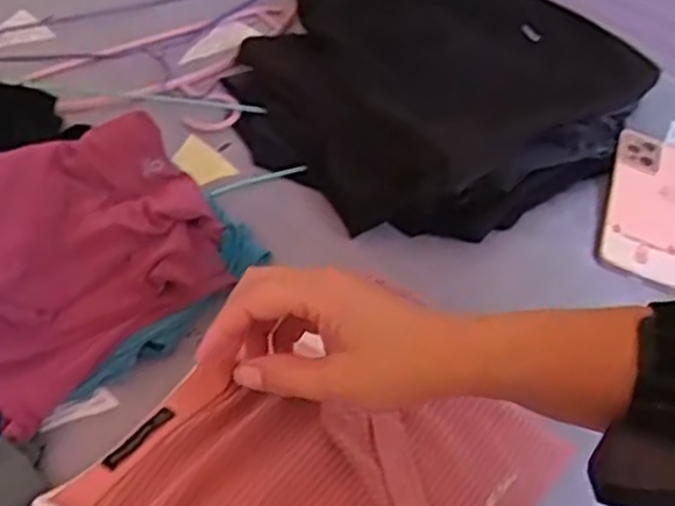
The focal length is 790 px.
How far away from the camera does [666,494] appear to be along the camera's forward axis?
341 mm

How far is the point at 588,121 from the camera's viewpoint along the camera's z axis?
0.70 m

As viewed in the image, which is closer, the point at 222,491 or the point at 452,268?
the point at 222,491

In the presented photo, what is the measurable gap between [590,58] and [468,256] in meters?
0.27

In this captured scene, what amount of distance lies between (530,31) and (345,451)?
49.2 centimetres

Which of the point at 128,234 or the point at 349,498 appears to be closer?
the point at 349,498

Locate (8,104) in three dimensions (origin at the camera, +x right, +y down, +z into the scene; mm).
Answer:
(-273, -123, 648)

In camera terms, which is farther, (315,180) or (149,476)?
(315,180)

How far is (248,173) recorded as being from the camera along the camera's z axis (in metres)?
0.70

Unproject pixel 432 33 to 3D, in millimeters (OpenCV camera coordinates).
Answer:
(92, -216, 793)

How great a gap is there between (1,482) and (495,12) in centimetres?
62.3

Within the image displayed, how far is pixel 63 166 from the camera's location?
608mm

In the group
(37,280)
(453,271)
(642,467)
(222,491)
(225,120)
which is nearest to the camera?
(642,467)

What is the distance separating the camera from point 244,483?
47.8cm

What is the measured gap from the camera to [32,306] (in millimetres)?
525

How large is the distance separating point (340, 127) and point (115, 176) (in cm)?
19.1

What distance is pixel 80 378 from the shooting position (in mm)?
538

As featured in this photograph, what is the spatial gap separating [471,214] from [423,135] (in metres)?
0.08

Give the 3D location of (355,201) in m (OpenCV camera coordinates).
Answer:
(0.014, -0.043, 0.676)

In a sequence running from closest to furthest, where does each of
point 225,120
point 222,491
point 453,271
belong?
point 222,491 < point 453,271 < point 225,120

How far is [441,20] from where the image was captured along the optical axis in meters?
0.80

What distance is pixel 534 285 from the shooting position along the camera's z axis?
65.9cm

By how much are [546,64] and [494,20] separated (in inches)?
2.73
